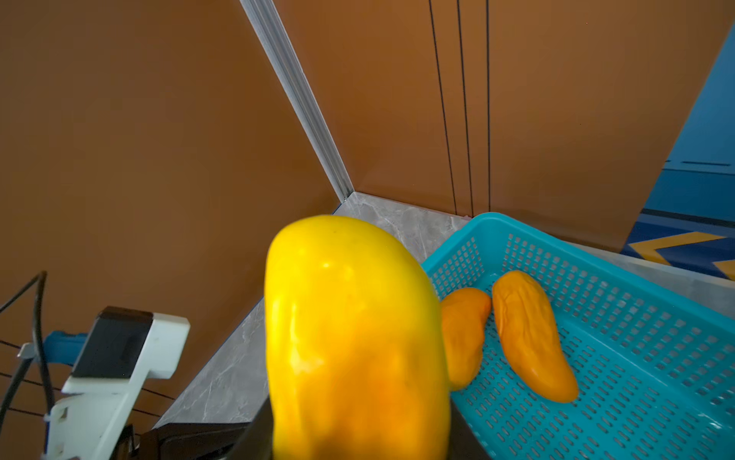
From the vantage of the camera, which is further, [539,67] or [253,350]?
[253,350]

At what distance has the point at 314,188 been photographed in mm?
716

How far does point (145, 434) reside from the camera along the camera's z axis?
0.16m

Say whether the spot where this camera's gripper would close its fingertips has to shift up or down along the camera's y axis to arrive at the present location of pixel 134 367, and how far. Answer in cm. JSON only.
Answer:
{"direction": "down", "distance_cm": 2.1}

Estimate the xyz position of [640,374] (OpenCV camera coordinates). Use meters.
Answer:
(0.339, 0.168, 0.310)

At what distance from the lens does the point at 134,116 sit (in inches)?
16.47

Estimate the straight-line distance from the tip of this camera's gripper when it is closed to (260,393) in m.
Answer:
0.04

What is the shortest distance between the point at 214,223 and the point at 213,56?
298 millimetres

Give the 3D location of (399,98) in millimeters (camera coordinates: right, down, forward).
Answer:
(73, -216, 474)

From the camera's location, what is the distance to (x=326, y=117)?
636 mm

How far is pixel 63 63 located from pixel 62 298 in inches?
12.71

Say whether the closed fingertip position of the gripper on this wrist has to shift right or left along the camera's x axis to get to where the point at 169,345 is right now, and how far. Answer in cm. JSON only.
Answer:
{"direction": "left", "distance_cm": 11.1}

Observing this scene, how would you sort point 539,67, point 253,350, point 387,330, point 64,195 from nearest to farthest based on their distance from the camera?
point 387,330
point 539,67
point 64,195
point 253,350

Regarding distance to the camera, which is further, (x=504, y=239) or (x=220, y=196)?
(x=220, y=196)

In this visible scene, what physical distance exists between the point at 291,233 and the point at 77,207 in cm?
52.7

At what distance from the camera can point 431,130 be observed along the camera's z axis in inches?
18.98

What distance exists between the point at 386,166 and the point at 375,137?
7.6cm

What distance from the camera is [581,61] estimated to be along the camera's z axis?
0.974 ft

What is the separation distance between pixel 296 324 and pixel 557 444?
0.40m

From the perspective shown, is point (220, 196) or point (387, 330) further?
point (220, 196)

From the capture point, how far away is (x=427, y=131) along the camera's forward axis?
19.15 inches

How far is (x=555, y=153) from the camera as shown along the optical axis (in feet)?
1.25

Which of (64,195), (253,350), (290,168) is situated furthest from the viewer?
(290,168)

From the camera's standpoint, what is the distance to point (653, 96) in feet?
0.93

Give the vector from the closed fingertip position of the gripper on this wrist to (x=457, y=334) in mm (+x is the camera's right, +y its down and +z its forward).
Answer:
(131, 87, 252)

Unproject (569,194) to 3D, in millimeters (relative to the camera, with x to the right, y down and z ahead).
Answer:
(334, -44, 410)

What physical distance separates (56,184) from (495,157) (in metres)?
0.68
